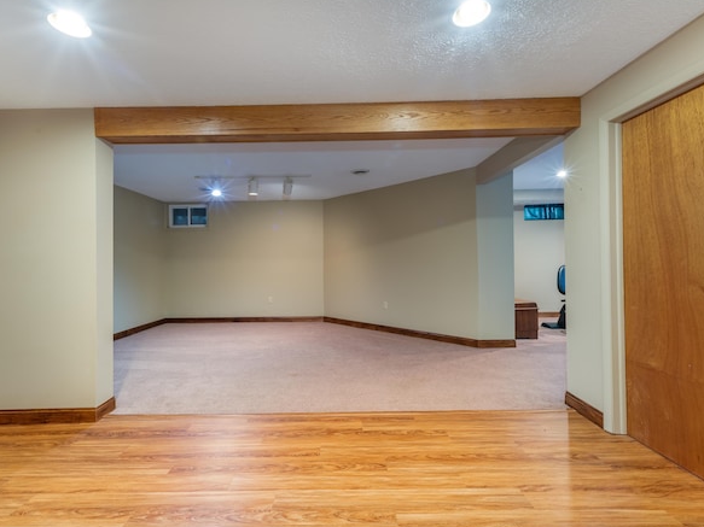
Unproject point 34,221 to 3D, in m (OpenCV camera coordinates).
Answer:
(-2.20, -0.29, 2.54)

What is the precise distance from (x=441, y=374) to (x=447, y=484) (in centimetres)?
189

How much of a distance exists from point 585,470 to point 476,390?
4.16 feet

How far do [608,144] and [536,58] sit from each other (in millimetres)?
750

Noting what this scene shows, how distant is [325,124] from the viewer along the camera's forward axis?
2.64 m

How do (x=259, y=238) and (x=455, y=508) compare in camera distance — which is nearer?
(x=455, y=508)

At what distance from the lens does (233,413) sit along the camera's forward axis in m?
2.71

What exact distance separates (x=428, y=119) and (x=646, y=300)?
68.8 inches

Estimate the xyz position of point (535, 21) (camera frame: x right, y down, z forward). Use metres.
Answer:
(0.84, -1.12, 1.79)

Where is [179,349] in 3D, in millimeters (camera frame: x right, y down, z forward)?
(-2271, 1127, 4838)

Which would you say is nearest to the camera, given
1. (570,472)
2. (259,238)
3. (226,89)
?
(570,472)

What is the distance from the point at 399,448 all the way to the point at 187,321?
236 inches

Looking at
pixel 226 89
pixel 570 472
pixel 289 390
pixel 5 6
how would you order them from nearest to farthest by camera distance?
1. pixel 5 6
2. pixel 570 472
3. pixel 226 89
4. pixel 289 390

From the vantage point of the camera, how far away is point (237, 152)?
12.7 ft

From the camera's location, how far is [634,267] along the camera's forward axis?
2.30m

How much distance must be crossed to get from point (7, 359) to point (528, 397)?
12.7 ft

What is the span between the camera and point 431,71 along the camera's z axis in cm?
225

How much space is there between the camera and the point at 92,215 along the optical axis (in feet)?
8.44

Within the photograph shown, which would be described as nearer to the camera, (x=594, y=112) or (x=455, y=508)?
(x=455, y=508)

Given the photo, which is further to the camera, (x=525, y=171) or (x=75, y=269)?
(x=525, y=171)

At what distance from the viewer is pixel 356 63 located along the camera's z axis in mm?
2128

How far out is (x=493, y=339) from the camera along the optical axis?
4877 mm

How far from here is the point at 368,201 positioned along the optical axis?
20.9 ft
